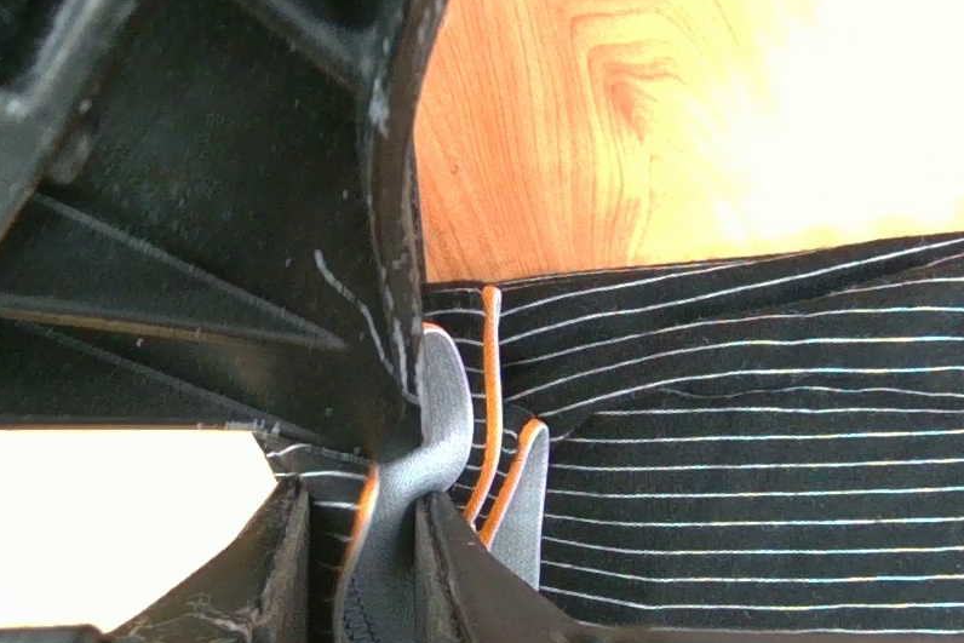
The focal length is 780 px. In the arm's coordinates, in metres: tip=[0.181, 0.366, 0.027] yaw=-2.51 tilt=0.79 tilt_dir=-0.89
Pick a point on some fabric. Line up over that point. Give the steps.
Fabric: pixel (853, 419)
Going straight down, the gripper lands at: (369, 511)
Error right in the image ≈ 0.096 m
Error up in the image ≈ 0.016 m
Image right, in the arm's axes = (cos(yaw), sin(yaw)) = (cos(-2.51), sin(-2.51)) = (-0.807, -0.590)
Image up, in the arm's axes = (-sin(yaw), cos(yaw)) = (0.590, -0.807)
Move = error right × image right + error up × image up = 0.096 × (-0.807, -0.590) + 0.016 × (0.590, -0.807) = (-0.068, -0.070) m
Goal = tip + move = (0.181, 0.366) + (-0.068, -0.070) = (0.113, 0.296) m
Distance to move = √((-0.068)² + (-0.070)²) = 0.098 m
Already lined up (within 0.02 m)? 0.098 ≥ 0.02, so no
